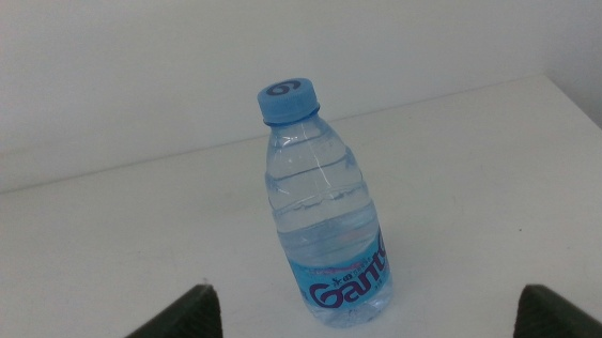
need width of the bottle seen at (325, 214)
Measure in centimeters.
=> Roughly 6.1 centimeters
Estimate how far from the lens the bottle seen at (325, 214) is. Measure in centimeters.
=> Roughly 28.3 centimeters
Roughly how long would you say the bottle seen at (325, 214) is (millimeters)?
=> Roughly 162 millimeters
